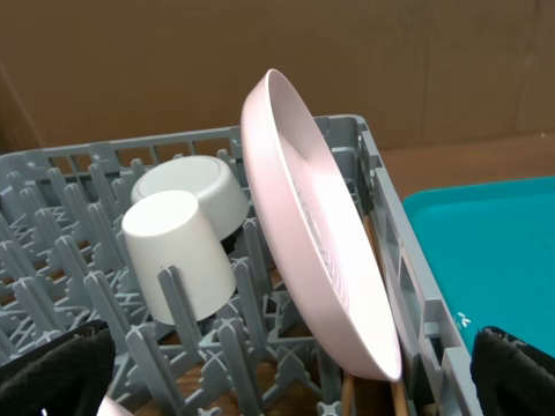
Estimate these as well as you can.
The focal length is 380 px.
Operator: How deep is the teal tray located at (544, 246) relative to the fingertips, in the gripper's pointing direction? (in inches) Return JSON.
Robot: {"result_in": 9.4}
Operator: How far left/right must the TCP travel to sit in line with the teal tray? (in inches) Return JSON. Positive means right.
Robot: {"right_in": 9.5}
